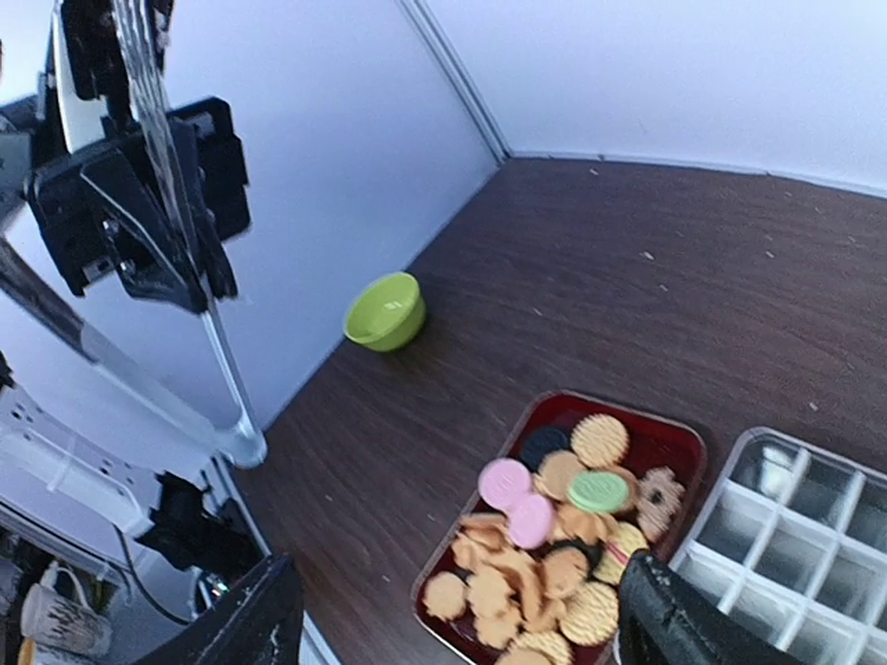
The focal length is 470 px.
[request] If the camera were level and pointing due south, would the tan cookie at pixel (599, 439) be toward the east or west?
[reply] west
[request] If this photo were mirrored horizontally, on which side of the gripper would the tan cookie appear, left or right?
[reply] left
